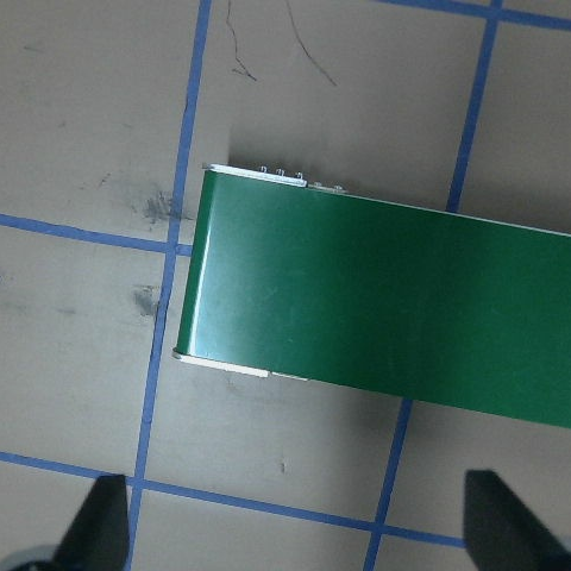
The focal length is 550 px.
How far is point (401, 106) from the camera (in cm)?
47.2
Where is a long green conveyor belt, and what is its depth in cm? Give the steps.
Position in the image: (409, 302)
Endpoints: (399, 394), (431, 211)
Apparent span = sqrt((431 - 399)**2 + (394 - 211)**2) = 186 px
True span ~ 14.4 cm
Distance from the camera = focal length * true span / apparent span = 550 * 14.4 / 186 = 42.6 cm
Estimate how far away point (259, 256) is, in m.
0.43
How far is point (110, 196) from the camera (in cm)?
50.1
